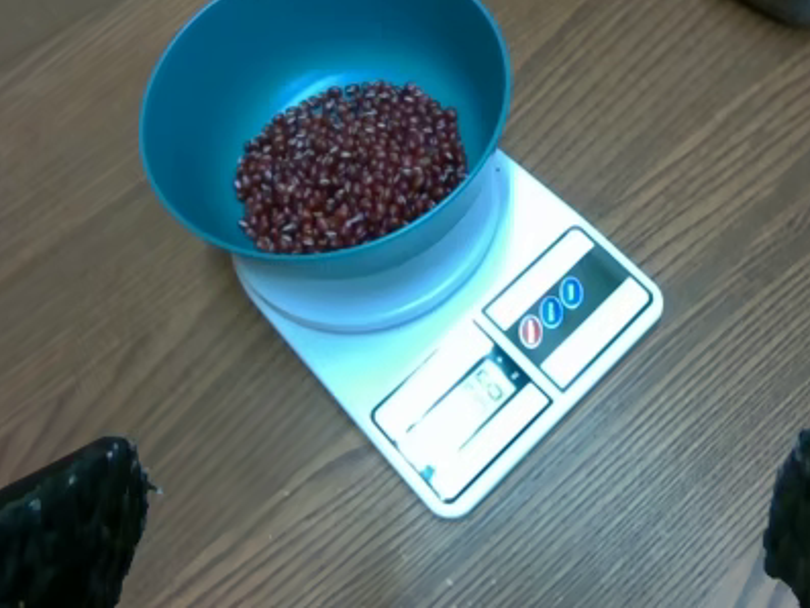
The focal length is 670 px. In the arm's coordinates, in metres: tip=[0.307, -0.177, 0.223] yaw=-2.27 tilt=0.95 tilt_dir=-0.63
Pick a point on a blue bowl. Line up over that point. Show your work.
Blue bowl: pixel (349, 17)
Where the gripper would land: (512, 556)
Error right in the image ≈ -0.078 m
Error up in the image ≈ 0.257 m
Image right, in the arm's axes = (cos(yaw), sin(yaw)) = (cos(-2.27), sin(-2.27)) = (-0.644, -0.765)
Image up, in the arm's axes = (-sin(yaw), cos(yaw)) = (0.765, -0.644)
Move = error right · image right + error up · image up = -0.078 · (-0.644, -0.765) + 0.257 · (0.765, -0.644) = (0.247, -0.106) m
Goal = tip + move = (0.307, -0.177) + (0.247, -0.106) = (0.554, -0.283) m
Distance to move = √(0.247² + (-0.106)²) = 0.269 m
Lined up before moving (within 0.02 m)? 0.269 ≥ 0.02, so no
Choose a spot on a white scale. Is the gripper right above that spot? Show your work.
White scale: pixel (458, 345)
Where the gripper would land: (512, 556)
Error right in the image ≈ -0.024 m
Error up in the image ≈ 0.092 m
Image right, in the arm's axes = (cos(yaw), sin(yaw)) = (cos(-2.27), sin(-2.27)) = (-0.644, -0.765)
Image up, in the arm's axes = (-sin(yaw), cos(yaw)) = (0.765, -0.644)
Move = error right · image right + error up · image up = -0.024 · (-0.644, -0.765) + 0.092 · (0.765, -0.644) = (0.086, -0.041) m
Goal = tip + move = (0.307, -0.177) + (0.086, -0.041) = (0.393, -0.218) m
Distance to move = √(0.086² + (-0.041)²) = 0.095 m
Lined up (within 0.02 m)? 0.095 ≥ 0.02, so no
